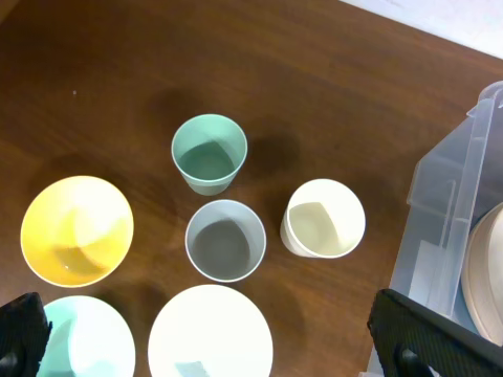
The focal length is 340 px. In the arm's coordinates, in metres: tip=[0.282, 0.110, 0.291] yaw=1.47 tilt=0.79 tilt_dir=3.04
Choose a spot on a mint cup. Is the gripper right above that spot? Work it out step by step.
Mint cup: at (210, 139)
Where the gripper would land: (209, 309)
Gap right in the picture ≈ -0.002 m
Gap up in the picture ≈ 0.188 m
Picture right, in the arm's axes = (cos(yaw), sin(yaw)) = (cos(1.47), sin(1.47)) = (0.101, 0.995)
Picture up, in the arm's axes = (-sin(yaw), cos(yaw)) = (-0.995, 0.101)
Move = gap right × picture right + gap up × picture up = -0.002 × (0.101, 0.995) + 0.188 × (-0.995, 0.101) = (-0.187, 0.017) m
New position = tip + move = (0.282, 0.110) + (-0.187, 0.017) = (0.095, 0.127) m
Distance to move = √((-0.187)² + 0.017²) = 0.188 m
Lined up (within 0.02 m)? 0.188 ≥ 0.02, so no
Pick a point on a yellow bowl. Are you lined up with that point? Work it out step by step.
Yellow bowl: at (78, 225)
Where the gripper would land: (209, 309)
Gap right in the picture ≈ -0.157 m
Gap up in the picture ≈ 0.092 m
Picture right, in the arm's axes = (cos(yaw), sin(yaw)) = (cos(1.47), sin(1.47)) = (0.101, 0.995)
Picture up, in the arm's axes = (-sin(yaw), cos(yaw)) = (-0.995, 0.101)
Move = gap right × picture right + gap up × picture up = -0.157 × (0.101, 0.995) + 0.092 × (-0.995, 0.101) = (-0.107, -0.147) m
New position = tip + move = (0.282, 0.110) + (-0.107, -0.147) = (0.175, -0.037) m
Distance to move = √((-0.107)² + (-0.147)²) = 0.182 m
Lined up (within 0.02 m)? 0.182 ≥ 0.02, so no
